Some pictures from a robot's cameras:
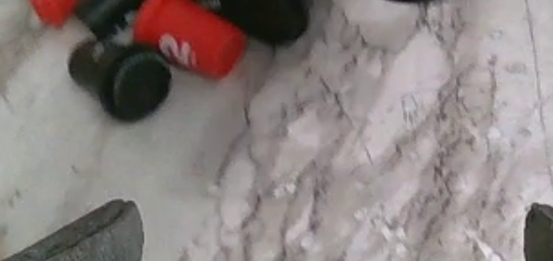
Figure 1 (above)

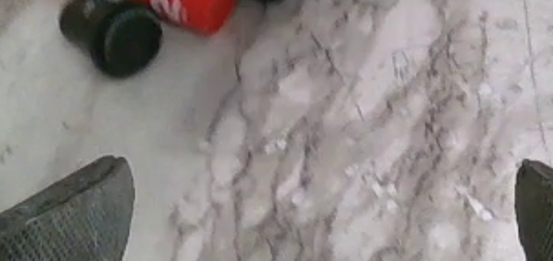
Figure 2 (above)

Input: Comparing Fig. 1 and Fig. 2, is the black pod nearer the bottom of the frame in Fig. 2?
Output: no
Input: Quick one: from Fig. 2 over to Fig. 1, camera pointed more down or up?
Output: up
